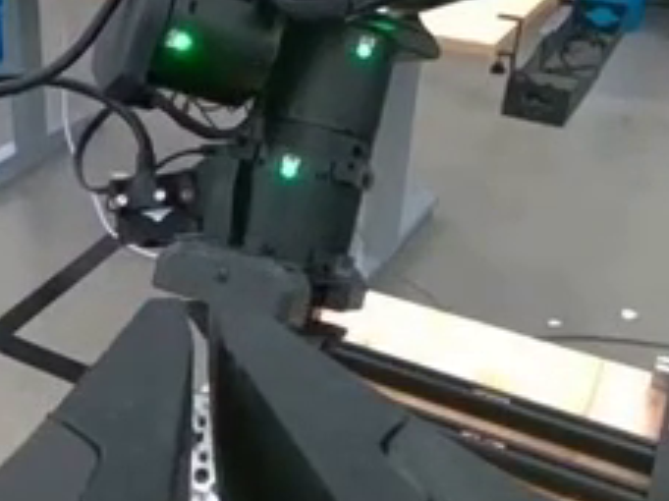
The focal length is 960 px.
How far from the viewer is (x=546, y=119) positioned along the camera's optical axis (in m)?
2.127

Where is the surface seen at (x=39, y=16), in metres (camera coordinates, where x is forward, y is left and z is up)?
(2.817, 0.905, 0.727)

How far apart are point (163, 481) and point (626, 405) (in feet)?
2.790

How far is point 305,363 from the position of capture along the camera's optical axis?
9.0 cm

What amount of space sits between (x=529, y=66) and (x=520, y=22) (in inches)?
5.39

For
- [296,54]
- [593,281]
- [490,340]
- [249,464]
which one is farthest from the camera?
[593,281]

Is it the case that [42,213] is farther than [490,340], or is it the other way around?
[42,213]

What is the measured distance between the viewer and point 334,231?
454mm

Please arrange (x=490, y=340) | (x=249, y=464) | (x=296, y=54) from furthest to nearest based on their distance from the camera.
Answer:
1. (x=490, y=340)
2. (x=296, y=54)
3. (x=249, y=464)

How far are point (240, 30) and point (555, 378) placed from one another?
56.1 cm

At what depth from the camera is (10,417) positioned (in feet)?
6.452

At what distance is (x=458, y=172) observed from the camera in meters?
3.160

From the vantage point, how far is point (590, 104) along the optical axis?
3717mm

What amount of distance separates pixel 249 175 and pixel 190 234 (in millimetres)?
43

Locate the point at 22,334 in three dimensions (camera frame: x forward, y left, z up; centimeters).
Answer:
(221.7, 74.6, -20.6)

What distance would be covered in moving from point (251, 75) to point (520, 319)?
2113mm

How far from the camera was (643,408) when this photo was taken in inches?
34.30

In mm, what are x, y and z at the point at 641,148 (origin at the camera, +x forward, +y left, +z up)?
(3419, -978, 343)

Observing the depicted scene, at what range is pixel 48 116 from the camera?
3.008 m

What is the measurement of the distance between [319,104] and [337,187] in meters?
0.039

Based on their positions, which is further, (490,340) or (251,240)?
(490,340)

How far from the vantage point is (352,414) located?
0.079 m
